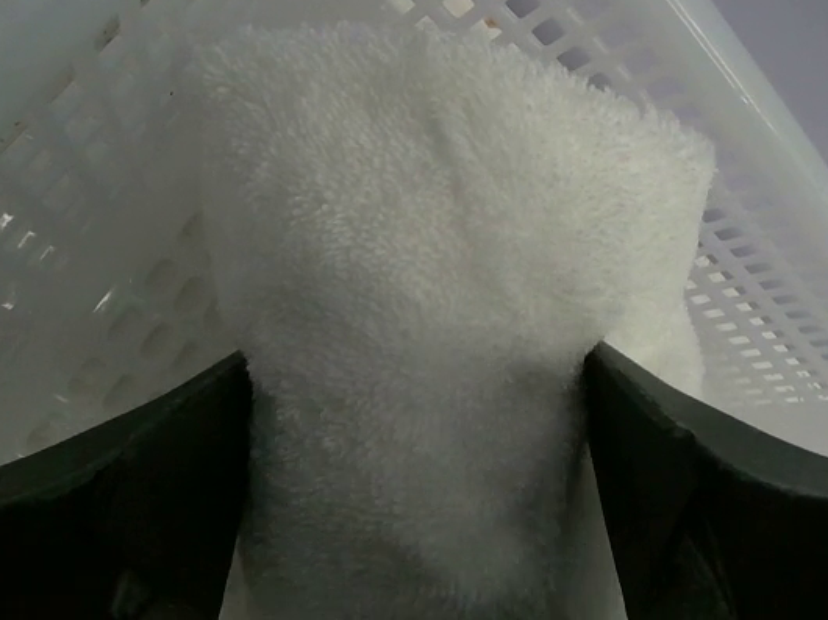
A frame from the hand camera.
Q1. Measured only along the gripper's pointing direction, how far away from the fingertips is the basket located at 80,311?
A1. 0.6 in

Q2. hand lined up w/ the white towel located at 438,213 to within 1 in? True or false?
A2. false

Q3. Tell me whether the basket located at 80,311 is left or right of the end effector.
A3. left

